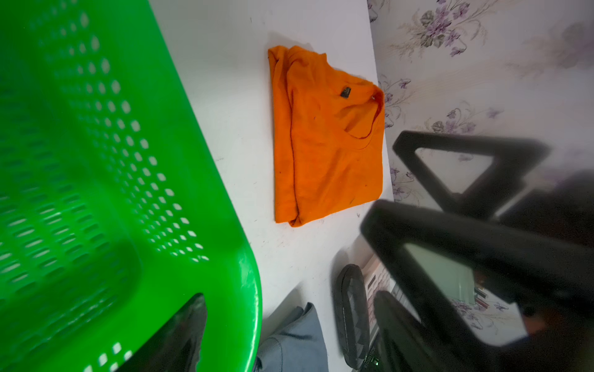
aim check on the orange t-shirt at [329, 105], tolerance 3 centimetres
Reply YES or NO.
NO
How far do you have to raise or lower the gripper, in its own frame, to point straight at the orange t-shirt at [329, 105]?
up by 4.7 centimetres
